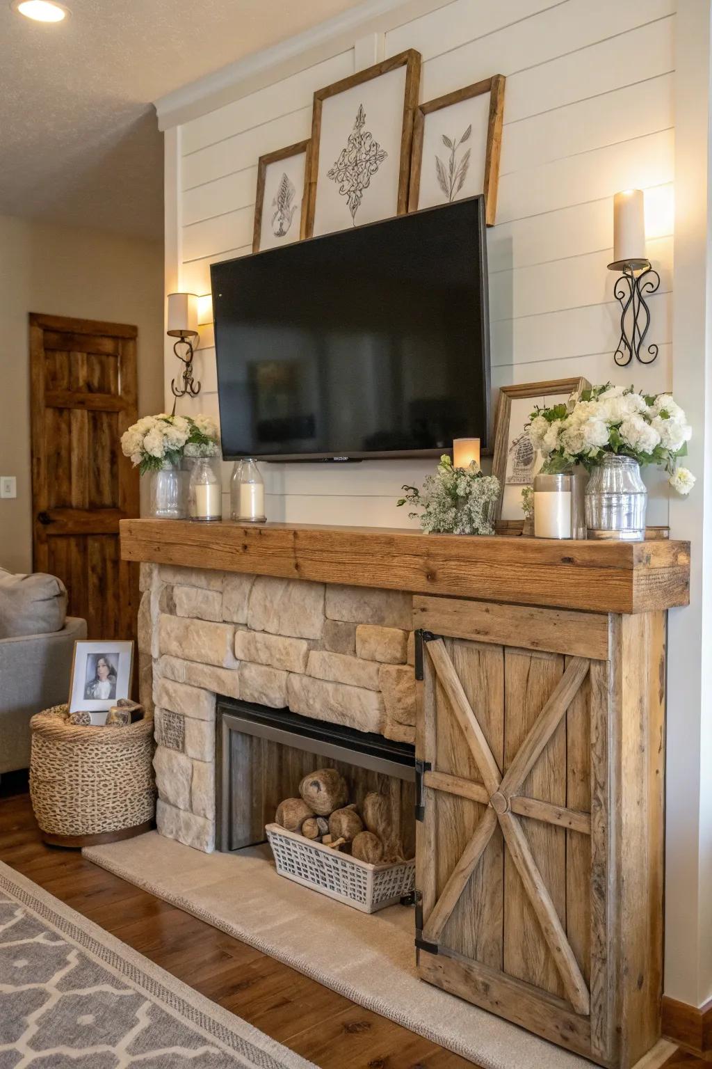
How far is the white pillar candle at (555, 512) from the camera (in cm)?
205.9
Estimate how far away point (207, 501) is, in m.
3.107
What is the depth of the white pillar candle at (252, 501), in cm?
300.8
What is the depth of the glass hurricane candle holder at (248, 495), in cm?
301.8
